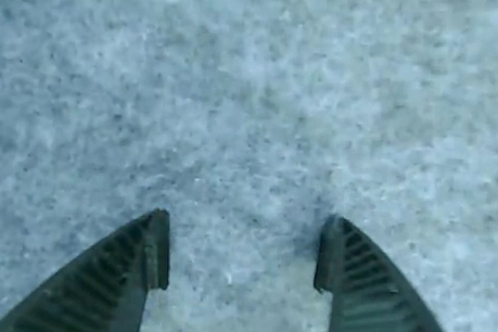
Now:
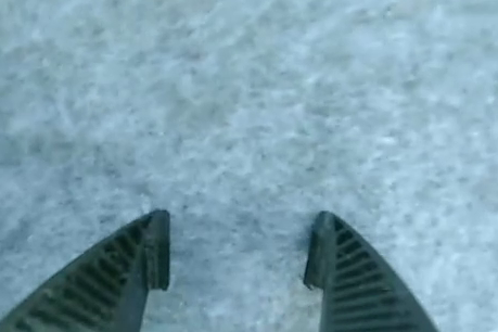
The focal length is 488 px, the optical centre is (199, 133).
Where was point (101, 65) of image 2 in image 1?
[340, 40]
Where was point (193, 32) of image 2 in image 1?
[444, 44]
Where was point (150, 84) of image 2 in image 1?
[379, 78]
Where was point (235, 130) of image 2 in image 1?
[439, 155]
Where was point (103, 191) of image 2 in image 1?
[287, 163]
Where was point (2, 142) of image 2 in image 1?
[210, 77]
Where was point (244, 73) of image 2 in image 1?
[473, 104]
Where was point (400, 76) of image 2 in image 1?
out of view
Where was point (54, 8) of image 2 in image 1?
out of view
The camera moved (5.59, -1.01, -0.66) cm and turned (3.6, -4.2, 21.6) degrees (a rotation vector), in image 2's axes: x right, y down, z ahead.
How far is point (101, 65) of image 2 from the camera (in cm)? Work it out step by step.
Same point in image 1: (340, 40)
Lens distortion: small
With the camera's turn undone = (340, 40) rotated by (-3.6, 4.2, -21.6) degrees = (337, 17)
Parallax in x = 337 - 101 = 236 px
Pixels from centre = 337 - 199 = 138 px
Depth = (focal length * move right - pixels from centre * move ahead) / parallax = (488 * 5.59 - 138 * (-0.66)) / 236 = (2727.92 - (-91.08)) / 236 = 2819 / 236 = 11.9 cm
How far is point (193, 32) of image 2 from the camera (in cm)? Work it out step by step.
Same point in image 1: (444, 44)
Lens distortion: small
With the camera's turn undone = (444, 44) rotated by (-3.6, 4.2, -21.6) degrees = (439, -20)
Parallax in x = 439 - 193 = 246 px
Pixels from centre = 439 - 199 = 240 px
Depth = (focal length * move right - pixels from centre * move ahead) / parallax = (488 * 5.59 - 240 * (-0.66)) / 246 = (2727.92 - (-158.4)) / 246 = 2886.32 / 246 = 11.7 cm
